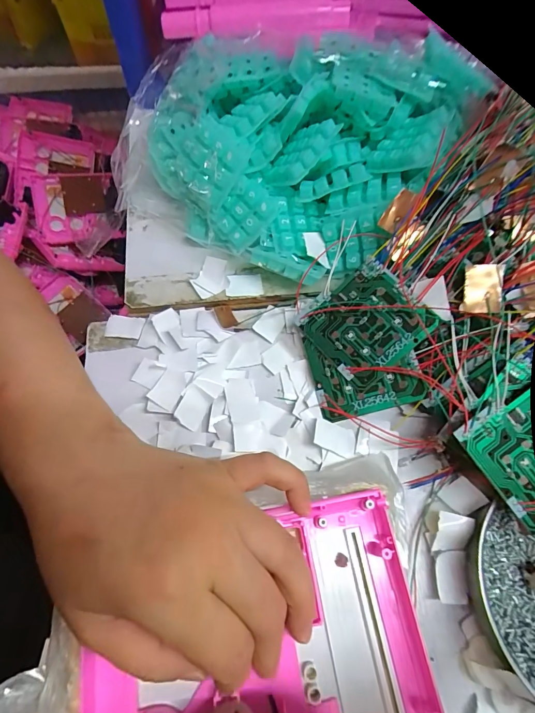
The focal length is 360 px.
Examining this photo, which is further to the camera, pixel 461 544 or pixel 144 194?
pixel 144 194

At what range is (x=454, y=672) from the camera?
0.675ft

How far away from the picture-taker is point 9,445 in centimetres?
17.1

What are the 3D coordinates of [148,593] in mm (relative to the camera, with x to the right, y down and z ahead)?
(-44, 87, 132)

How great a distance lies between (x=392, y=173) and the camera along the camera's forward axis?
0.275 m

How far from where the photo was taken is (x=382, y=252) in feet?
0.833

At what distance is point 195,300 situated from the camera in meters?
0.283

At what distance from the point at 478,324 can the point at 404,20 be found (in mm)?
414

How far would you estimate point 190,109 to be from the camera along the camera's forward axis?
0.285 metres

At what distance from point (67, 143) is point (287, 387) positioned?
755 mm

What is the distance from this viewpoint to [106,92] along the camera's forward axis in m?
0.838

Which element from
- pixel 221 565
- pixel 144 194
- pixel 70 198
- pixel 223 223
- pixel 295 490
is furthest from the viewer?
pixel 70 198

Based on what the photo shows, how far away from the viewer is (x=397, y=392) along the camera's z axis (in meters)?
0.244

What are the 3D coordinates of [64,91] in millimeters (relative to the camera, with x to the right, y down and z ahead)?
(-491, -641, 865)

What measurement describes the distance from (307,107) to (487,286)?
7.72 inches

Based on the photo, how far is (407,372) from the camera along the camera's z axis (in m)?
0.241

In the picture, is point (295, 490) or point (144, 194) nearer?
point (295, 490)

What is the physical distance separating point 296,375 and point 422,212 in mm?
144

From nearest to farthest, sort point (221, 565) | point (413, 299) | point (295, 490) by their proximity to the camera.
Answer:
point (221, 565), point (295, 490), point (413, 299)

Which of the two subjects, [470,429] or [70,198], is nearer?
[470,429]

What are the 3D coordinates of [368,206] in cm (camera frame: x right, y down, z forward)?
(7.6, -11.3, 26.9)

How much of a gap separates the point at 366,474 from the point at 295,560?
75mm

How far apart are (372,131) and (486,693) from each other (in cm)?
37.9
